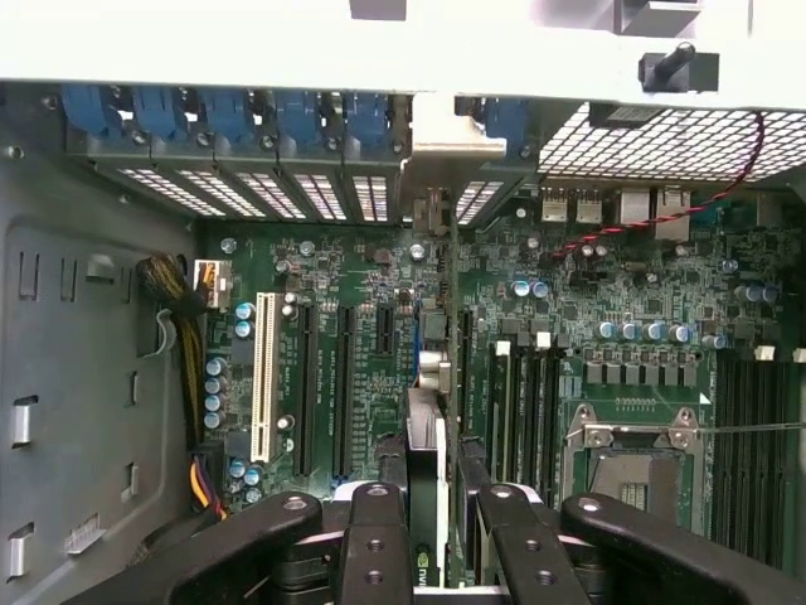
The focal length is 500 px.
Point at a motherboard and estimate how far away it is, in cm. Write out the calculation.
Location: (597, 345)
Edges: (207, 341), (753, 371)
Span in pixels = sqrt((753 - 207)**2 + (371 - 341)**2) = 547 px
Real span ~ 29.2 cm
Depth = focal length * real span / span in pixels = 500 * 29.2 / 547 = 26.7 cm
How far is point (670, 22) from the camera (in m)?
0.26
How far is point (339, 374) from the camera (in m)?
0.26
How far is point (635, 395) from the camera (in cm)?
26.5
